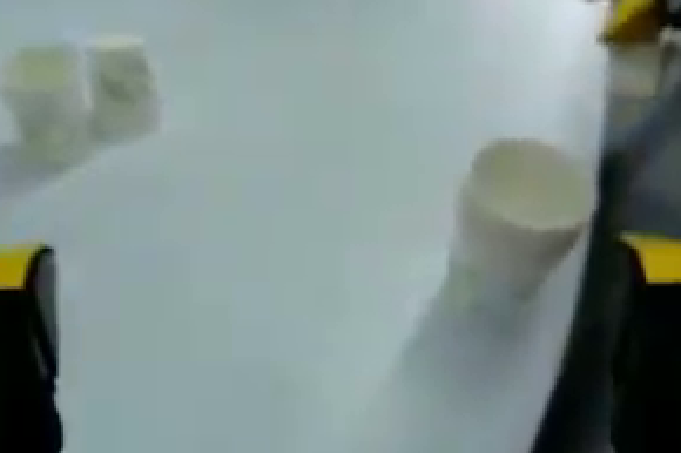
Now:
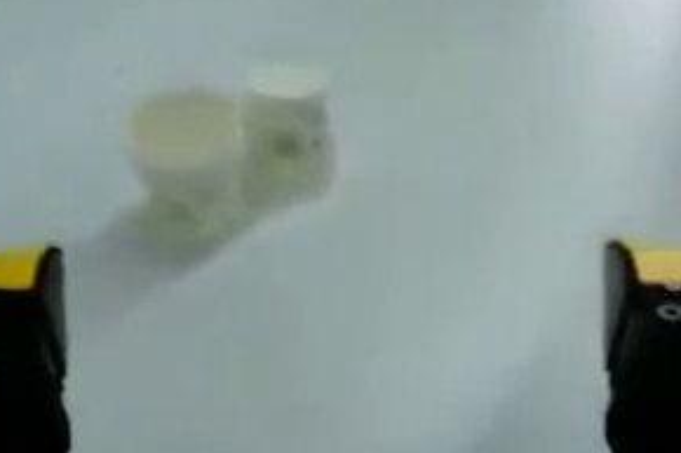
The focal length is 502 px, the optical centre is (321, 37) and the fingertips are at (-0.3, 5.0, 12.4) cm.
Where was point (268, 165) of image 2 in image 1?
[105, 108]
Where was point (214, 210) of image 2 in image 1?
[59, 133]
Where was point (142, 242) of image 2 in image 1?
[10, 170]
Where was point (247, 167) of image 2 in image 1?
[93, 118]
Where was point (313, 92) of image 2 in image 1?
[136, 45]
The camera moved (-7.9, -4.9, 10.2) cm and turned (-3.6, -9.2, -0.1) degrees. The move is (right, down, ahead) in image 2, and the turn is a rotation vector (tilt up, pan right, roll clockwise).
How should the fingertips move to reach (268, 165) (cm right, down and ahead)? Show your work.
In image 1: (105, 108)
Lens distortion: large, but it has little effect on this depth
Corrected for the turn = (105, 108) rotated by (3.6, 9.2, 0.1) degrees = (196, 73)
Parallax in y = 73 − 165 = -92 px
Pixels from centre = 73 − 37 = 36 px
Depth = (focal length × move down − pixels from centre × move ahead) ÷ parallax = (502 × (-4.9) − 36 × 10.2) ÷ (-92) = (-2459.8 − 367.2) ÷ (-92) = -2827 ÷ (-92) = 30.7 cm
Right of the camera ≈ -3.3 cm
Down from the camera ≈ 8.1 cm
Offset = (right, down, depth) − fingertips = (-3.3, 8.1, 30.7) − (-0.3, 5.0, 12.4) = (-3.0, 3.1, 18.3) cm
Between the fingers? no
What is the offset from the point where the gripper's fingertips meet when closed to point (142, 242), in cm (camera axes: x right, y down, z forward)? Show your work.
In image 1: (10, 170)
Lens distortion: large, but it has little effect on this depth
Corrected for the turn = (10, 170) rotated by (3.6, 9.2, 0.1) degrees = (115, 127)
Parallax in y = 127 − 242 = -115 px
Pixels from centre = 127 − 37 = 90 px
Depth = (focal length × move down − pixels from centre × move ahead) ÷ parallax = (502 × (-4.9) − 90 × 10.2) ÷ (-115) = (-2459.8 − 918) ÷ (-115) = -3377.8 ÷ (-115) = 29.4 cm
Right of the camera ≈ -11.7 cm
Down from the camera ≈ 13.5 cm
Offset = (right, down, depth) − fingertips = (-11.7, 13.5, 29.4) − (-0.3, 5.0, 12.4) = (-11.4, 8.5, 17.0) cm
Between the fingers? no
